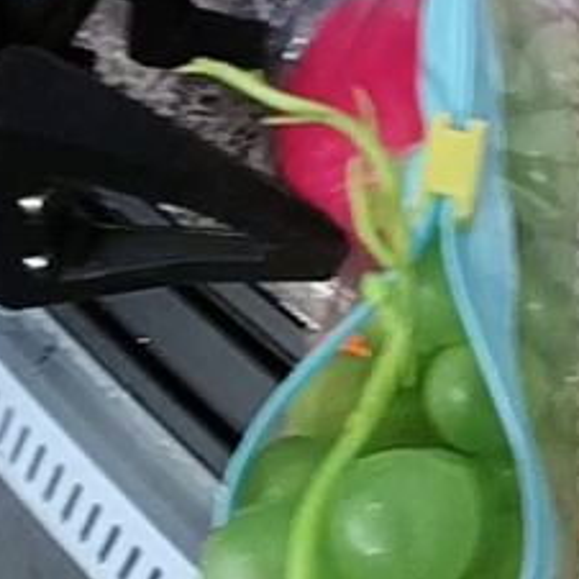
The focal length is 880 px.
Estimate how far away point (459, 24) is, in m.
0.13
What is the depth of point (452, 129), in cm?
12.6
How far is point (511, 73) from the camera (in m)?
0.13
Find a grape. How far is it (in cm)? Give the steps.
Position in the image: (403, 531)
Endpoints: (329, 525), (477, 525)
Apparent size = 477 - 329 = 148 px
Physical size ≈ 2.2 cm
Depth = focal length * physical size / apparent size = 880 * 2.2 / 148 = 13.1 cm
